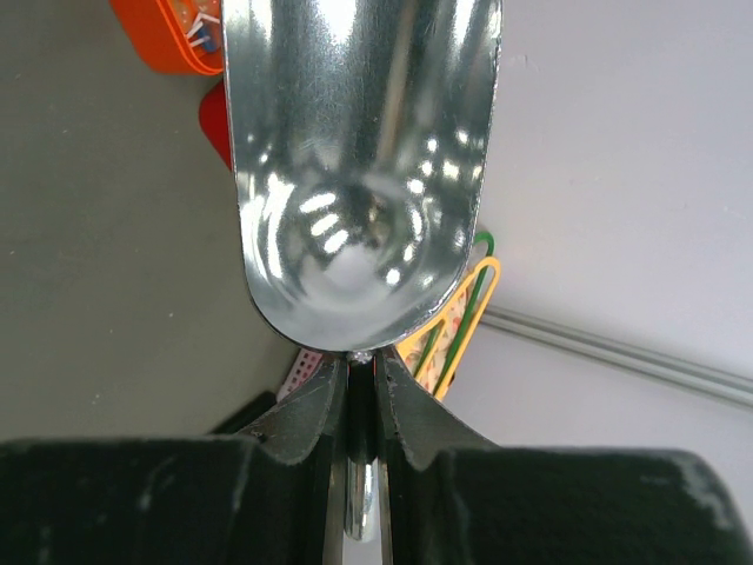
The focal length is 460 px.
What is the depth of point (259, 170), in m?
0.109
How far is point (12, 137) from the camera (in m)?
0.277
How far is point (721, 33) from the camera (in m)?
0.367
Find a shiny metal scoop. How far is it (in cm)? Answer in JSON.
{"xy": [361, 99], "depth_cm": 10.6}
